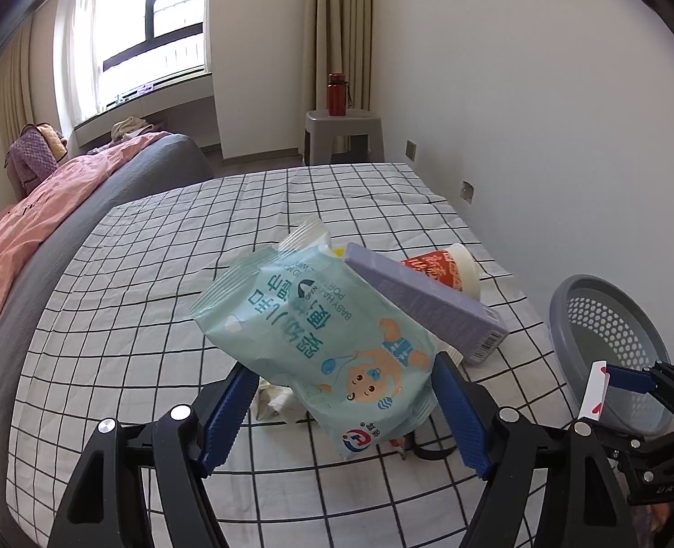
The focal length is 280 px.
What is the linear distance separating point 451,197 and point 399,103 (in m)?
0.667

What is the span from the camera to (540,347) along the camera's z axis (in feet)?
0.741

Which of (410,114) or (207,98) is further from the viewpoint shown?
(207,98)

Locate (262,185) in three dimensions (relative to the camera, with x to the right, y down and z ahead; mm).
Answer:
(-144, -171, 509)

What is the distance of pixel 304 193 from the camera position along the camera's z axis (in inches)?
18.72

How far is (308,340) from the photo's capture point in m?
0.095

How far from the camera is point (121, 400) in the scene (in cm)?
18.6

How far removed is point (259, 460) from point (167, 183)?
0.864 m

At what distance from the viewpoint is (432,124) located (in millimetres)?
1002

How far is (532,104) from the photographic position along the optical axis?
0.493m

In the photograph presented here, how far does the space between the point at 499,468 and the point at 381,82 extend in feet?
5.972

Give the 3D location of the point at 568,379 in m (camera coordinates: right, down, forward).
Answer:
(0.227, 0.099, 0.188)

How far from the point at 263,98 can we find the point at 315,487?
2.052m

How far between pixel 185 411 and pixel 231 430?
18 millimetres

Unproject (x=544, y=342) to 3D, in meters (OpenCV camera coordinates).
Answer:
(0.221, 0.069, 0.231)

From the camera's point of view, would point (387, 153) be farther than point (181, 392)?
Yes

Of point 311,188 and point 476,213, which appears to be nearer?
point 311,188

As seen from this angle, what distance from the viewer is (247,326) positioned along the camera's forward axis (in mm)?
93

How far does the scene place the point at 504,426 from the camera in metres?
0.061

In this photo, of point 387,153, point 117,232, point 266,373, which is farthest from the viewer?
point 387,153

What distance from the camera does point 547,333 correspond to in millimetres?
238

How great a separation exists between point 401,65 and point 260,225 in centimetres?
130.7

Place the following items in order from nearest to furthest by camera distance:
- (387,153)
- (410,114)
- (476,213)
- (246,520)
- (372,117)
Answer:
(246,520) < (476,213) < (372,117) < (410,114) < (387,153)
